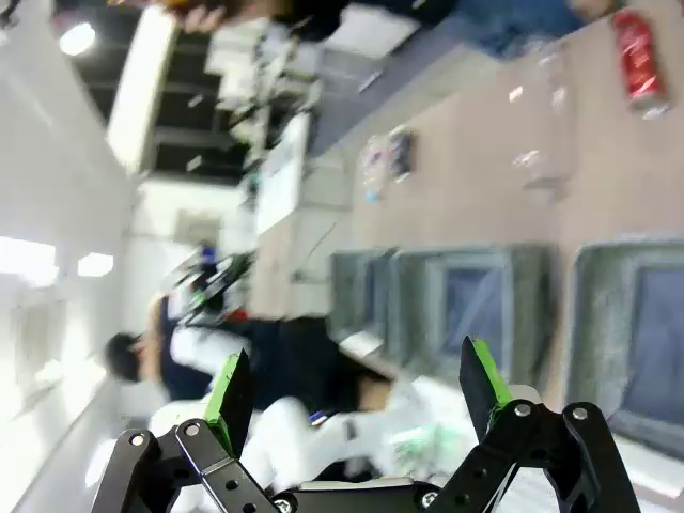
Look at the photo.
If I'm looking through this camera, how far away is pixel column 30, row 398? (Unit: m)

Pixel column 30, row 398 sits about 2.009 m away.

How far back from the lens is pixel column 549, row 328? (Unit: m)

I'd say 0.465 m.

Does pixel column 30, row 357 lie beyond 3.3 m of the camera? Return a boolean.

false

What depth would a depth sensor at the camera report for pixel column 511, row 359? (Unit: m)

I'd estimate 0.435 m.

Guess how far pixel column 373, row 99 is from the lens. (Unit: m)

It's about 3.241 m away.

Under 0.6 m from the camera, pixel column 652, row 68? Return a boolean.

true

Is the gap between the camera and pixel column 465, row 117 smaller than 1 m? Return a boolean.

true

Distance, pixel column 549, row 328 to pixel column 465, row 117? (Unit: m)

The distance is about 0.435 m.

